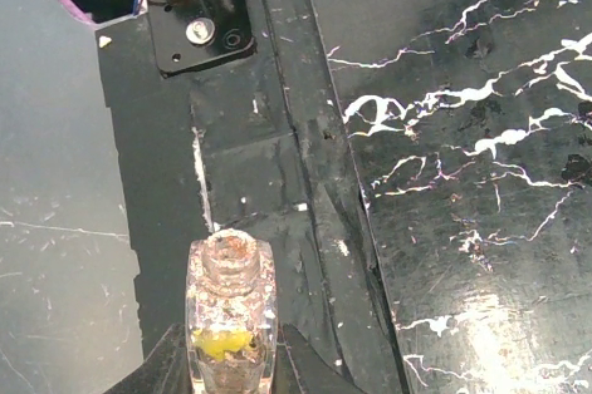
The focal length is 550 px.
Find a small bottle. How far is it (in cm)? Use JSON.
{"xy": [231, 321], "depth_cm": 12.0}
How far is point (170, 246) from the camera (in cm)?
34.9
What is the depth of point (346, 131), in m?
0.338
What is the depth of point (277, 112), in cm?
35.6
